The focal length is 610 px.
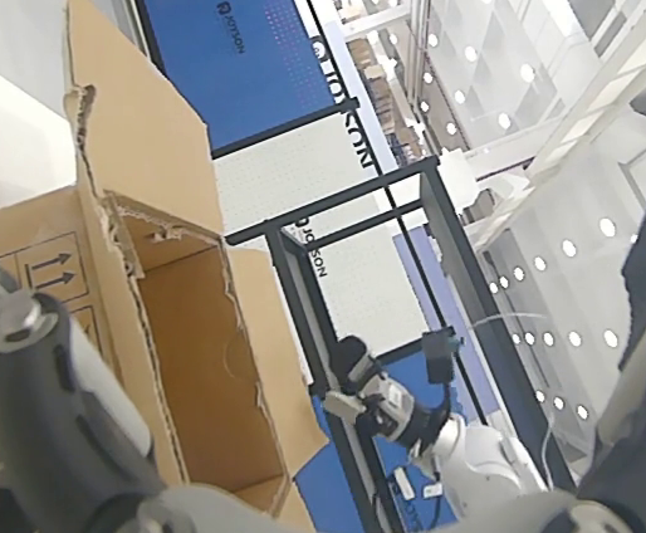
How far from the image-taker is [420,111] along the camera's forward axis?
19.484ft

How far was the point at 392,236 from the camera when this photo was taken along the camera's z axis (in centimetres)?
332.0

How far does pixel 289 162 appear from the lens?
3493 mm

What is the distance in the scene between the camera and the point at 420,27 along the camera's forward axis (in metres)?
5.724

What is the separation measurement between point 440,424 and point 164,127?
19.02 inches

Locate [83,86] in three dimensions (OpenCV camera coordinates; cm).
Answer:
(-13.3, -9.9, 32.9)

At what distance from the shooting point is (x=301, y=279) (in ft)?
4.399

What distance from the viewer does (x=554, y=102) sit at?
581.0 cm

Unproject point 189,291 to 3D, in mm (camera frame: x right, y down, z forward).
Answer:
(-128, 22, 605)

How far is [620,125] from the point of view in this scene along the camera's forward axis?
233.18 inches

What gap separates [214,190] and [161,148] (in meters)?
0.150

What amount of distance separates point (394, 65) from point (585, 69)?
189.1 cm

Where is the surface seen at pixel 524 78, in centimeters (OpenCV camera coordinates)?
(206.6, -189.3, 582.4)

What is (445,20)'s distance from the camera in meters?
5.815

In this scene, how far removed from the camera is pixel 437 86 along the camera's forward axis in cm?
599.7
